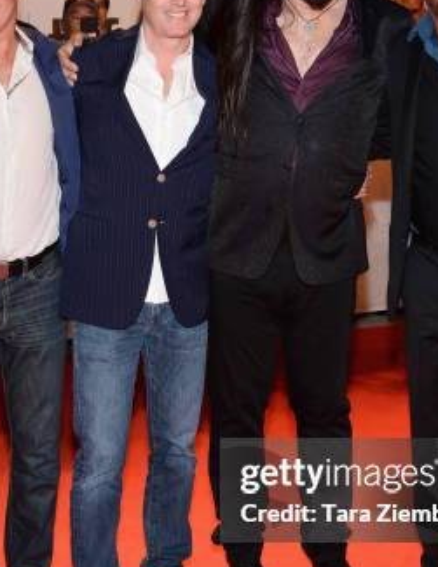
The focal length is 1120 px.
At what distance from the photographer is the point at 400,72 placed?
2.80 meters

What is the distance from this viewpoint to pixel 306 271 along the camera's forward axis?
2896mm

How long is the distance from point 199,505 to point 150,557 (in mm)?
768

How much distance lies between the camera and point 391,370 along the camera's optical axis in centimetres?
552

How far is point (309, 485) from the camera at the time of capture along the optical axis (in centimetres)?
318

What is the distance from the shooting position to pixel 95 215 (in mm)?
2816

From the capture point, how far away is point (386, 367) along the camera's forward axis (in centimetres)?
557

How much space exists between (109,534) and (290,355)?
0.68m

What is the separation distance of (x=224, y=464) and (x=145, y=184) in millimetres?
869

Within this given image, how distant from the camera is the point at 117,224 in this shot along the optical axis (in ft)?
9.16

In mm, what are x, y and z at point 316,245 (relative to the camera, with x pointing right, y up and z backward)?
(253, 99, -2905)

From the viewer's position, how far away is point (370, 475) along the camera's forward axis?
426 cm

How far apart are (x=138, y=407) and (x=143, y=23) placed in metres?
2.60

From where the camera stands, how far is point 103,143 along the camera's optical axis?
2.79 metres

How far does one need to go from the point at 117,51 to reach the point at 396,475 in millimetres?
2147

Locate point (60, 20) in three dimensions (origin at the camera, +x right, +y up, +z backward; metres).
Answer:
(-1.32, 2.19, -9.43)

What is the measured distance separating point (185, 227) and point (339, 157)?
436 mm

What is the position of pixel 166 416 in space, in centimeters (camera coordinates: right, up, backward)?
(-14, -36, -301)
